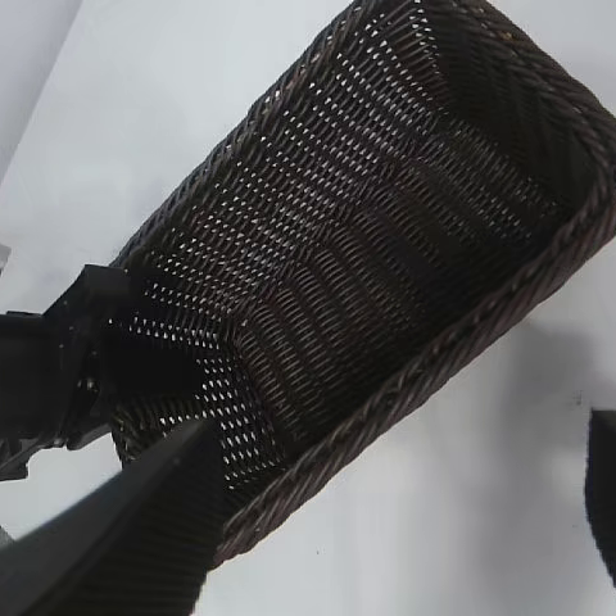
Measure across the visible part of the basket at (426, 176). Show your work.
True size ~ 28.9 cm
Opposite edges: (122, 458), (548, 57)
Apparent size = sqrt((548 - 122)**2 + (458 - 57)**2) = 585 px
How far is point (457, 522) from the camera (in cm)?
34.2
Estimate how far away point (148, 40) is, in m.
0.643
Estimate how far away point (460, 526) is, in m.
0.341
